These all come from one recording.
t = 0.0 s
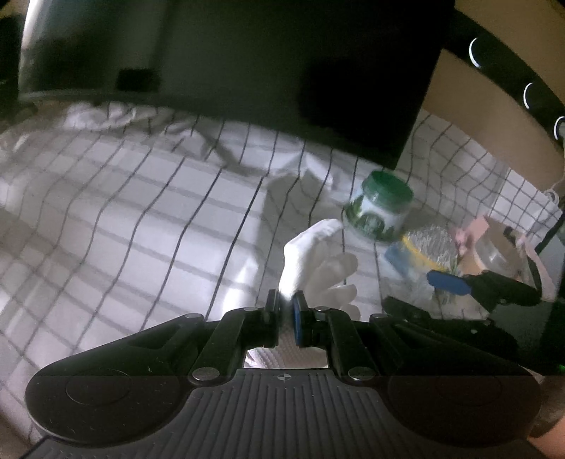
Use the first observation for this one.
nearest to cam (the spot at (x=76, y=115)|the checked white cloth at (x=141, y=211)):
The checked white cloth at (x=141, y=211)
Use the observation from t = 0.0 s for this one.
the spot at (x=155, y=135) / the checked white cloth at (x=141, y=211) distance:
18.0 cm
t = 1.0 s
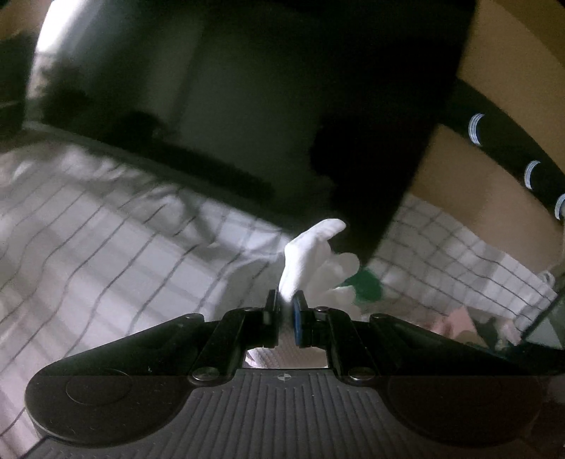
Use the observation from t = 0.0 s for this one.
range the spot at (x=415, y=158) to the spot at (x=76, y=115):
64.2 cm
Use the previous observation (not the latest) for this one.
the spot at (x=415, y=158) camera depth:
41.2 cm
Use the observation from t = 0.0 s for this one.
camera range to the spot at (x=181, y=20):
23.7 cm
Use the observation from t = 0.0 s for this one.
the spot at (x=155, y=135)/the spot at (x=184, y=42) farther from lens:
The spot at (x=155, y=135)
